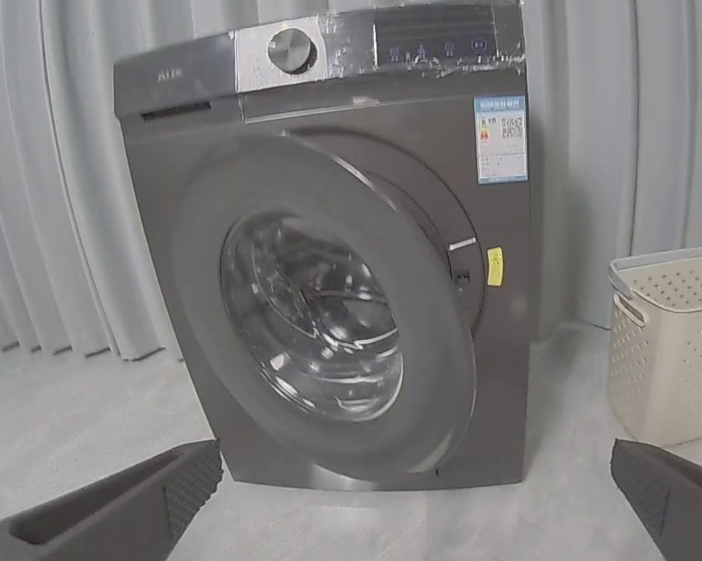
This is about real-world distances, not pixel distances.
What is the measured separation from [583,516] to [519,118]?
0.706 metres

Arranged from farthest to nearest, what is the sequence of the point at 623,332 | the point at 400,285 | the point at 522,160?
1. the point at 623,332
2. the point at 522,160
3. the point at 400,285

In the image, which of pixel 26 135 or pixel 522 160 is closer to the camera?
pixel 522 160

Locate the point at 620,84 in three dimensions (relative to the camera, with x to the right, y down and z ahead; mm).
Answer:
(695, -504, 877)

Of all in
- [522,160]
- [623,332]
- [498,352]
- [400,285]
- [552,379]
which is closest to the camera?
[400,285]

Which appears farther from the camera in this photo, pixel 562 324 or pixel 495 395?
pixel 562 324

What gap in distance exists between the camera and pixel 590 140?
97.9 cm

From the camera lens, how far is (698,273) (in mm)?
800

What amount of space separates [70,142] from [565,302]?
5.255 feet

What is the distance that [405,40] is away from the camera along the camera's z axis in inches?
18.22

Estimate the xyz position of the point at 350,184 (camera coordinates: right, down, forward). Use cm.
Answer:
(-0.2, -8.8, 37.9)

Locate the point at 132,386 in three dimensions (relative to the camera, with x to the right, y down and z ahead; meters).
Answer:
(-0.709, 0.350, 1.295)

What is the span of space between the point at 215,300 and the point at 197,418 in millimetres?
635

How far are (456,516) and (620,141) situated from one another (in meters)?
0.995

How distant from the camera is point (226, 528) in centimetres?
78.5

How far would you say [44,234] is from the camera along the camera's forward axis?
1292 mm

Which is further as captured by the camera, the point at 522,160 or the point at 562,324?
the point at 562,324

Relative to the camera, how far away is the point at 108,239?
4.203 ft

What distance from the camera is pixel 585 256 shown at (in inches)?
43.64

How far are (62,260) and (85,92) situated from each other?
1.909 feet

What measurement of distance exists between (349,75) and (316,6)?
0.621 meters

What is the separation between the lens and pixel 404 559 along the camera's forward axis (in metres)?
0.670

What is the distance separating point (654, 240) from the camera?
1022 mm
